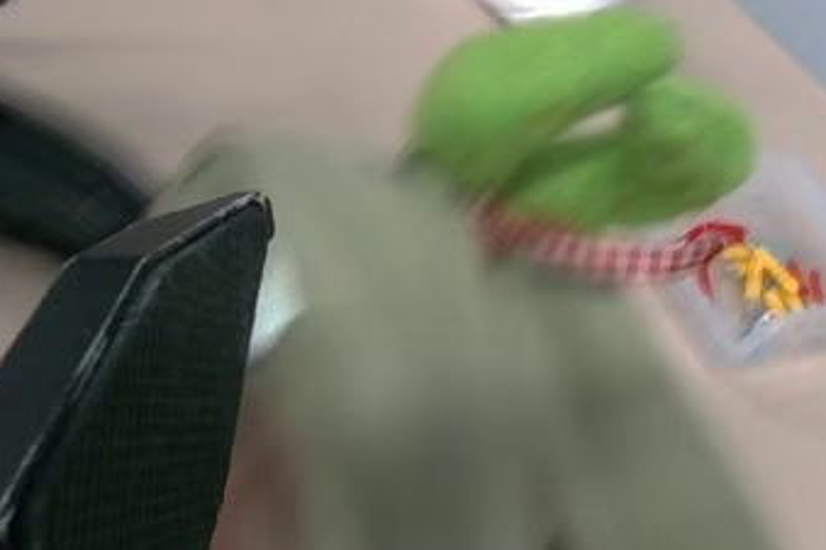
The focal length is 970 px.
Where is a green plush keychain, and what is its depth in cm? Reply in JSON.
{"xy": [568, 122], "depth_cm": 23.4}
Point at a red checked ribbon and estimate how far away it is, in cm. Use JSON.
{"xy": [498, 225], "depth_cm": 23.6}
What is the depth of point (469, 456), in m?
0.181
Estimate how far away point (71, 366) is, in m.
0.066
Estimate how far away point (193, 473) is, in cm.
8.1
